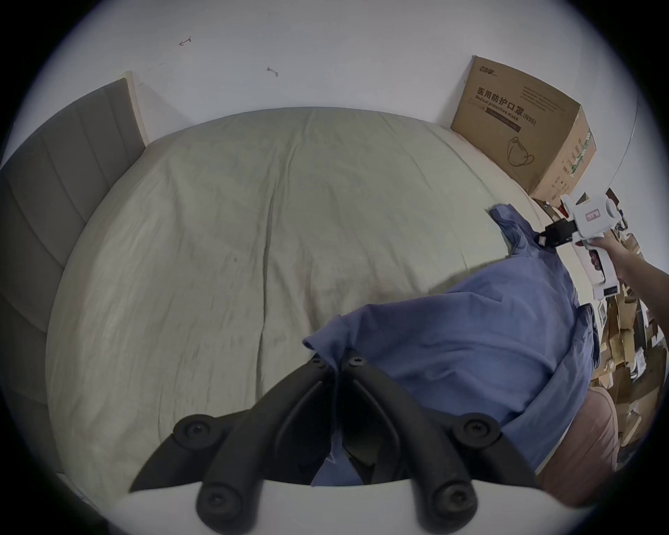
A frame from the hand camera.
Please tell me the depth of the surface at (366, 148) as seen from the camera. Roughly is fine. 400mm
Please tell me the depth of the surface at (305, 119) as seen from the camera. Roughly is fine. 505mm
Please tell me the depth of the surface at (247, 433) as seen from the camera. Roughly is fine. 43mm
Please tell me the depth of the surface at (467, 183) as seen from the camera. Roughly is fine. 386mm
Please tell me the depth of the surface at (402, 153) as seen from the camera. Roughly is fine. 416mm
